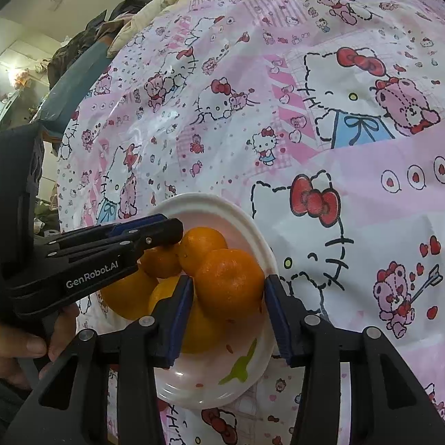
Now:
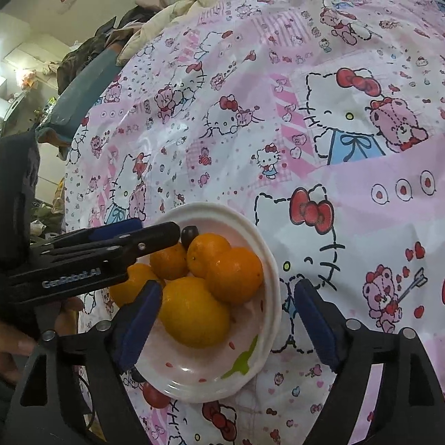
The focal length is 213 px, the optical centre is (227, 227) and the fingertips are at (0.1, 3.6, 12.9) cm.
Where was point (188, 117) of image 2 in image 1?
[178, 104]
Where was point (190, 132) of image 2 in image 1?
[181, 119]
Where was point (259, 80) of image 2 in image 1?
[254, 62]
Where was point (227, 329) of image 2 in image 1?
[224, 331]
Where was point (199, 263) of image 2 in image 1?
[191, 260]
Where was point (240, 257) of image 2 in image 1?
[235, 255]
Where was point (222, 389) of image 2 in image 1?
[220, 395]
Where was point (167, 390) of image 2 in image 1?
[163, 395]
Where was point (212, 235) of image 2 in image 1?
[205, 229]
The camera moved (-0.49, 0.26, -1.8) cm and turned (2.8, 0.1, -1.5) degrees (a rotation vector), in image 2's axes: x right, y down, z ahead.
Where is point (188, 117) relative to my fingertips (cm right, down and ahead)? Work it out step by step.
Match in image 1: (178, 104)
Lens distortion: too large to triangulate
Depth by eye ~ 27.7 cm
Right of the camera ~ -5.8 cm
Down from the camera ~ -16.1 cm
From the fingertips = (right, down, depth) - fingertips = (-5.8, -16.1, 27.7) - (0.1, 3.6, 12.9) = (-5.9, -19.7, 14.8) cm
Is that point where the fingertips would close? no
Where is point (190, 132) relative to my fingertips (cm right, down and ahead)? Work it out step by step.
Match in image 1: (181, 119)
Lens distortion: too large to triangulate
Depth by eye ~ 25.1 cm
Right of the camera ~ -4.9 cm
Down from the camera ~ -12.3 cm
From the fingertips = (right, down, depth) - fingertips = (-4.9, -12.3, 25.1) - (0.1, 3.6, 12.9) = (-5.0, -15.9, 12.2) cm
Is that point where the fingertips would close? no
